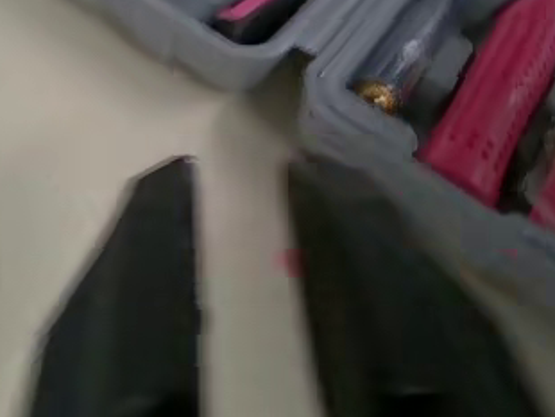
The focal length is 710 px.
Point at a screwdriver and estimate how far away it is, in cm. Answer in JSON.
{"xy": [473, 140], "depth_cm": 17.8}
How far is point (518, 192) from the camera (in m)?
0.181
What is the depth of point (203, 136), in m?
0.180
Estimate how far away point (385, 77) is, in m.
0.191
